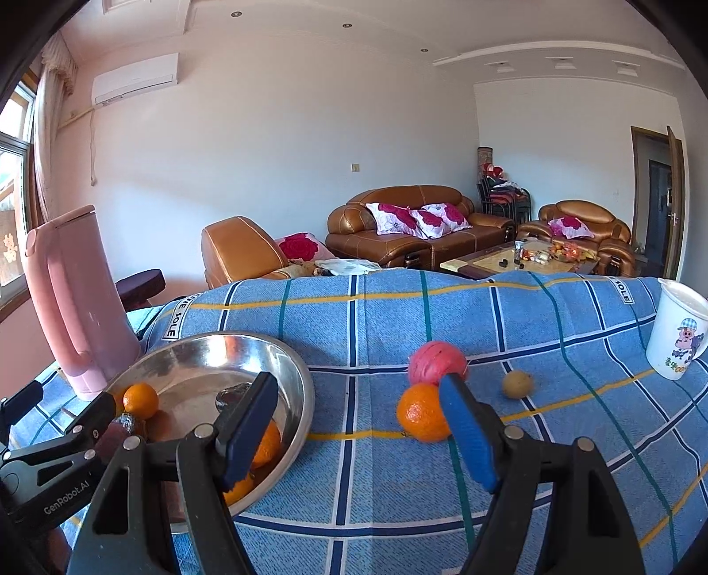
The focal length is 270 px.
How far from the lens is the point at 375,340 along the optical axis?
10.73 inches

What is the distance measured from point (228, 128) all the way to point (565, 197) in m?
4.10

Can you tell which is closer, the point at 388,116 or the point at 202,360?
the point at 202,360

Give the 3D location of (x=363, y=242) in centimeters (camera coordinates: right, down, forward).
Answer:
(4.7, -50.1, 216.1)

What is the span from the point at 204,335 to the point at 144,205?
219.1 cm

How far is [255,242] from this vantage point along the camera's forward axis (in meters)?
1.16

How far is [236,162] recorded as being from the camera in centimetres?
192.4

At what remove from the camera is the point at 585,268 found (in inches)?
52.32

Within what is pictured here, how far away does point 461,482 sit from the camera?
5.59 inches

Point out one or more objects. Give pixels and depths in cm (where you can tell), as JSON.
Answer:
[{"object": "pink fruit", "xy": [436, 362], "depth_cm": 20.1}, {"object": "small tan fruit", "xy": [517, 384], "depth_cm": 19.4}, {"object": "steel bowl", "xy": [292, 376], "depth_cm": 22.3}, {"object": "white cartoon mug", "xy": [677, 331]}, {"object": "tall pink kettle", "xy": [79, 300]}]

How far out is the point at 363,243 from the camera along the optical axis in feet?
7.06

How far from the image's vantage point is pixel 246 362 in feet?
0.87

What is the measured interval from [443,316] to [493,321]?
5.5 cm

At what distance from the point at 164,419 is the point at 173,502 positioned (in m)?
0.10

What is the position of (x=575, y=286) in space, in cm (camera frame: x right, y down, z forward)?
(27.5, -2.2, 26.1)

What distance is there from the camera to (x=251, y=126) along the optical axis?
1868mm

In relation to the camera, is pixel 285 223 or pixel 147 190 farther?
pixel 285 223

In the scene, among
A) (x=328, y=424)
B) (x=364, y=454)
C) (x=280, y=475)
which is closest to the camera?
(x=280, y=475)
